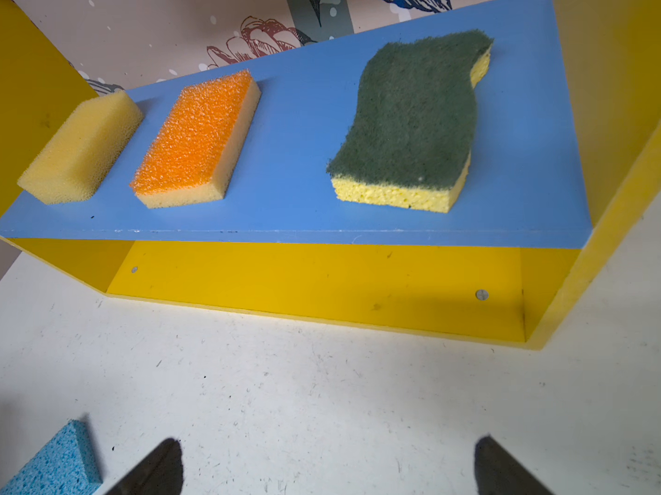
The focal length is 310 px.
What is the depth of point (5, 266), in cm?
60.6
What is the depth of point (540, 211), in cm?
14.3
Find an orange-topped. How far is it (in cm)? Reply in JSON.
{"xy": [197, 139], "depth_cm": 23.2}
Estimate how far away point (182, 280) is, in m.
0.390
